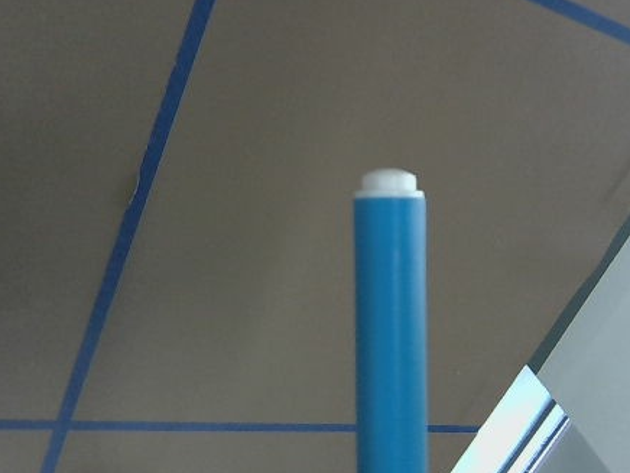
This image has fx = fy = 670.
The camera's distance to the blue pen located at column 392, row 360 comes out to 0.124 m.
The distance from the surface at column 149, row 198 to the blue pen located at column 392, row 360 is 0.289 m.
The 3D distance between the surface at column 98, row 167 and the surface at column 629, row 340 comes to 0.922 m.
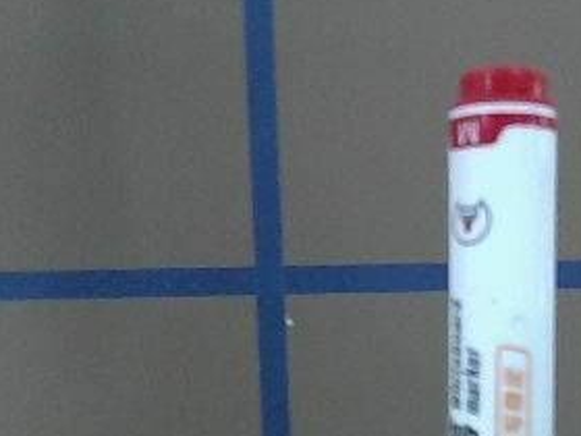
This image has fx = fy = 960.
The camera's distance to the surface at column 187, row 414 comes out to 0.339 m.
The distance from the surface at column 200, row 287 to the surface at column 144, row 403 is 0.045 m.
The 3D distance between the surface at column 50, row 414 and the surface at column 445, row 177 comes to 0.160 m.
